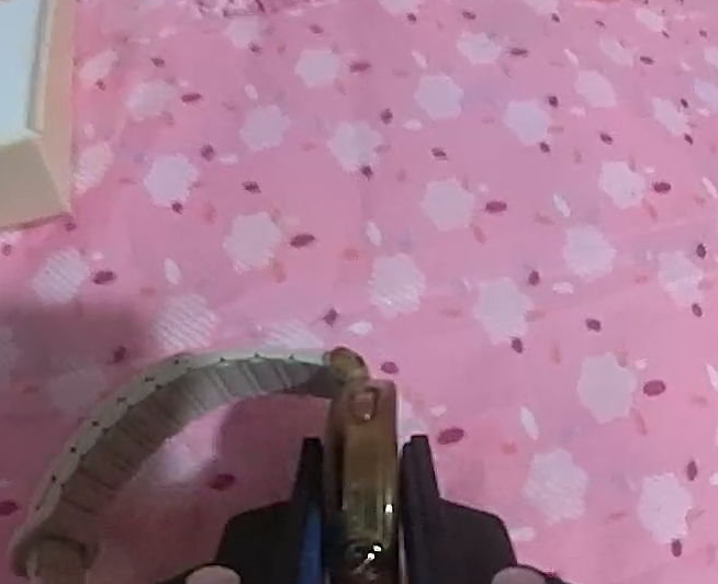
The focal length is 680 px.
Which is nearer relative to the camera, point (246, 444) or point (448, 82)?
point (246, 444)

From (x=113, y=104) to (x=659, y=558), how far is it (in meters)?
0.199

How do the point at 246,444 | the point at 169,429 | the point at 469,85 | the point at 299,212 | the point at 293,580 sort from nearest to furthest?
the point at 293,580 < the point at 169,429 < the point at 246,444 < the point at 299,212 < the point at 469,85

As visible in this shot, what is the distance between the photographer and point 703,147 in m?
0.200

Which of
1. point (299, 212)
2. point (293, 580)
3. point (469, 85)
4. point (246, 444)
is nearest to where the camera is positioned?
point (293, 580)

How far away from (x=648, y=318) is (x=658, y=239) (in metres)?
0.027

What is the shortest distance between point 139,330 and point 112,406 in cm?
4.9

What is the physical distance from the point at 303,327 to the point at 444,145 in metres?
0.069

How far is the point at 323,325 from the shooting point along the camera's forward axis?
0.165 m

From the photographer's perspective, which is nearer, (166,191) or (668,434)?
(668,434)

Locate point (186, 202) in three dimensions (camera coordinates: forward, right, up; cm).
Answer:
(18.1, -4.7, 2.4)

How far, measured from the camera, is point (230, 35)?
0.696ft

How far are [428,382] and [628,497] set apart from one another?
55mm

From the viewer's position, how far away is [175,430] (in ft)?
0.409

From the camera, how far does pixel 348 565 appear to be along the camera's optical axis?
0.320 feet

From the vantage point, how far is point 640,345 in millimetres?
163

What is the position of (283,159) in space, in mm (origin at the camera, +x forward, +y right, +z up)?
(187, -21, 37)

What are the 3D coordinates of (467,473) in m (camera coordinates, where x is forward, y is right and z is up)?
(0.147, 0.024, -0.041)

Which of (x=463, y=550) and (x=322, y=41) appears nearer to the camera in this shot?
(x=463, y=550)

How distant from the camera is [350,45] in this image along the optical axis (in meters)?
0.209

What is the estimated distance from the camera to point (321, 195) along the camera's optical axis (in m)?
0.182

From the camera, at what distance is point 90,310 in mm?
165
